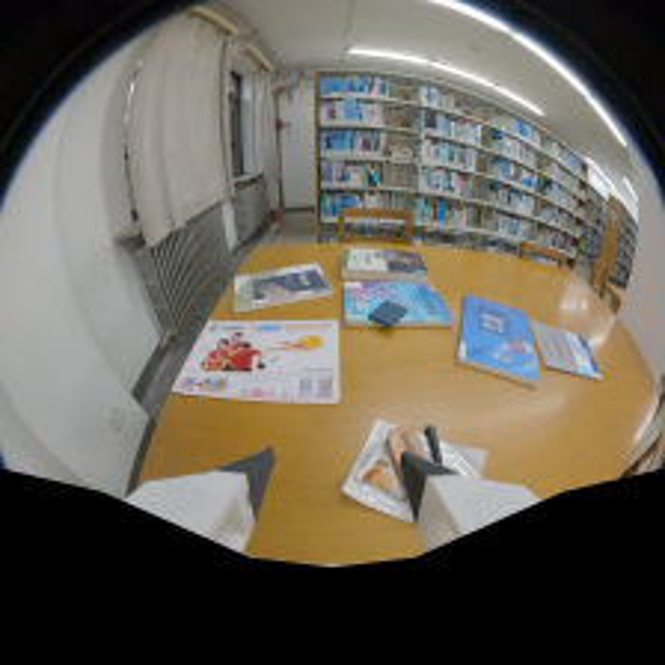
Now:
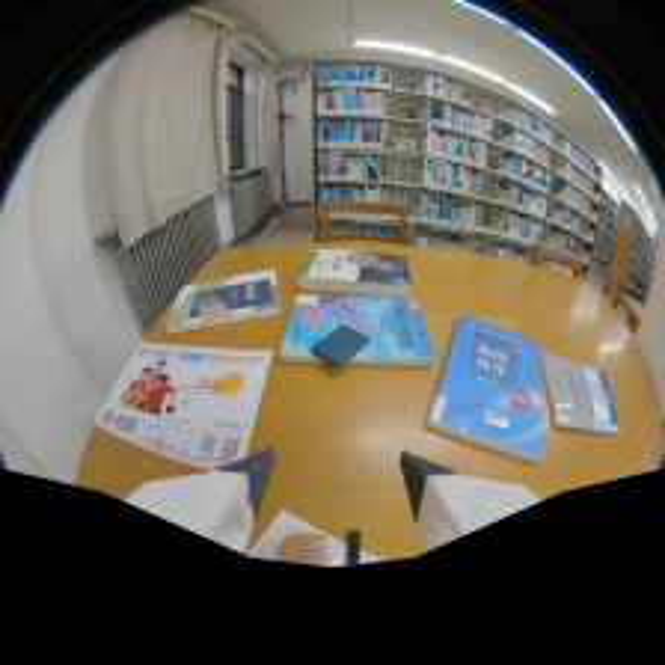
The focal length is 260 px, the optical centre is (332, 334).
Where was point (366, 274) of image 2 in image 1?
[393, 266]
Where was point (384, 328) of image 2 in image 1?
[415, 302]
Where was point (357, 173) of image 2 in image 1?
[357, 180]
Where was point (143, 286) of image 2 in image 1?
[163, 286]
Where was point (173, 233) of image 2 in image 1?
[188, 236]
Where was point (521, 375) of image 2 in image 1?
[514, 332]
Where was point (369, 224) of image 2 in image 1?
[367, 227]
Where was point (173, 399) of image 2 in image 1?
[261, 358]
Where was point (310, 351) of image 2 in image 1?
[368, 318]
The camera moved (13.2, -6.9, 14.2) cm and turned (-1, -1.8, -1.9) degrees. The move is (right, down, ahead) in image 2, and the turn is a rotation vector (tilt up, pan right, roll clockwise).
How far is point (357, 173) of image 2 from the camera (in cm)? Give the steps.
Same point in image 1: (357, 180)
Lens distortion: too large to triangulate
Depth ≈ 187.8 cm
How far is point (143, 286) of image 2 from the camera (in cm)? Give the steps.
Same point in image 1: (163, 286)
Lens distortion: too large to triangulate
Depth ≈ 122.1 cm
